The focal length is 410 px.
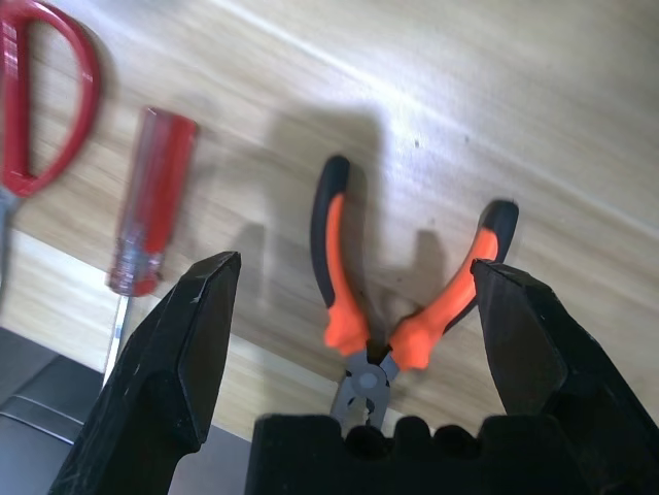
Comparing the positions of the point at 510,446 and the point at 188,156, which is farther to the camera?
the point at 188,156

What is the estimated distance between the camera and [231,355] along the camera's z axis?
8.46 inches

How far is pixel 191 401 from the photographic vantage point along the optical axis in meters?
0.080

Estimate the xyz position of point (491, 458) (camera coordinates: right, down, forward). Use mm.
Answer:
(24, 30, 59)

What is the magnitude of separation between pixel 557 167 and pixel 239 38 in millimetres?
154

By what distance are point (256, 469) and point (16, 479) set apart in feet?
0.969

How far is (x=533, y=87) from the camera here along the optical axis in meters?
0.179

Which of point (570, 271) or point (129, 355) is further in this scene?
point (570, 271)

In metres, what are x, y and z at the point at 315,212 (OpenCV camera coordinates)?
(-0.004, -0.016, 0.181)

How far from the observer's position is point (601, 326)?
0.656 feet

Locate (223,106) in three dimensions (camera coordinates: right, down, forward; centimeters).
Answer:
(-4.6, -6.4, 18.5)

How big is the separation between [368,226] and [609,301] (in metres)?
0.123

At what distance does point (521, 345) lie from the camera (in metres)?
0.097

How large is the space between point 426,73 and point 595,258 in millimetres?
118

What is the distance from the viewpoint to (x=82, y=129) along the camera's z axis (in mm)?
181

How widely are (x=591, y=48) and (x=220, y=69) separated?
160mm

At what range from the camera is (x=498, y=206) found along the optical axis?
180 mm

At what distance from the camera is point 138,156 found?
0.174m

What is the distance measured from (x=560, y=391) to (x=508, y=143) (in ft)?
0.440

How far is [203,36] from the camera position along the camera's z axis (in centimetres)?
17.7

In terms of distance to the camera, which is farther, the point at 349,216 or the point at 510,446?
the point at 349,216
